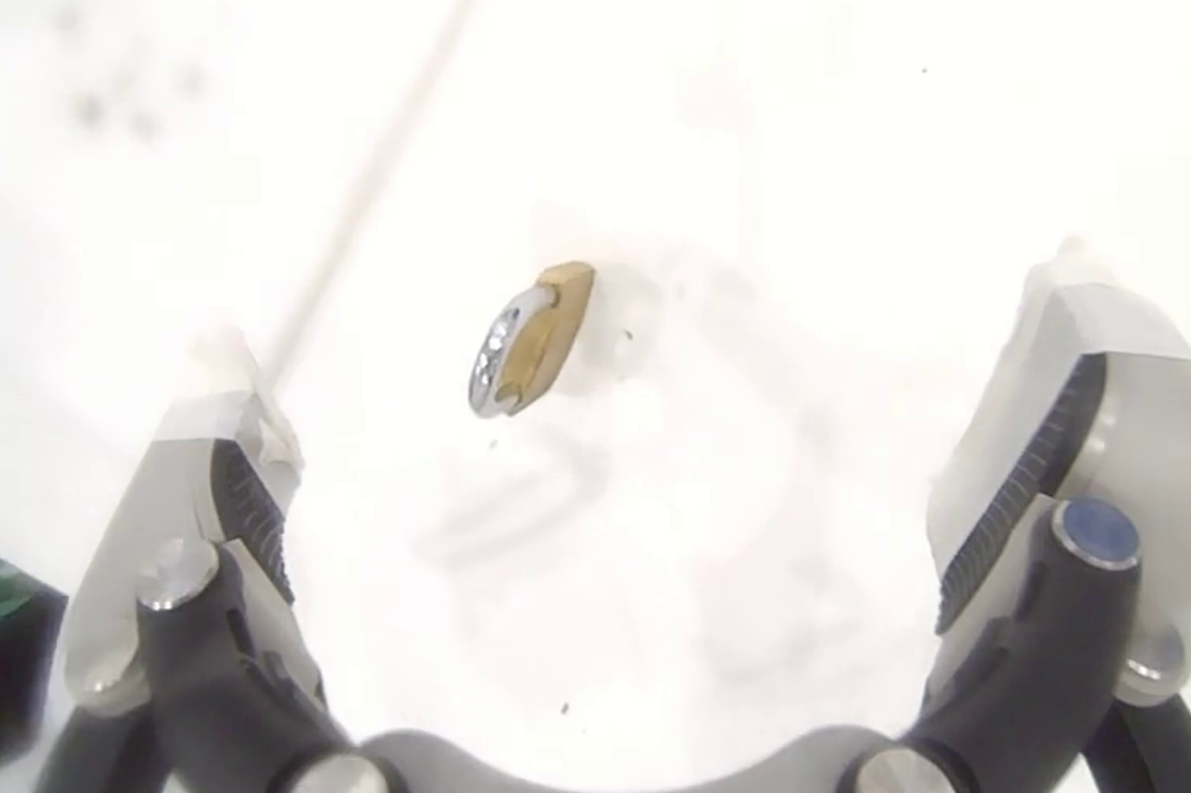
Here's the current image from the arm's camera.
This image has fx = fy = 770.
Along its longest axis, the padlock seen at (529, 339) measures 5 cm.
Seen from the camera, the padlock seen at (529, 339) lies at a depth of 22 cm.
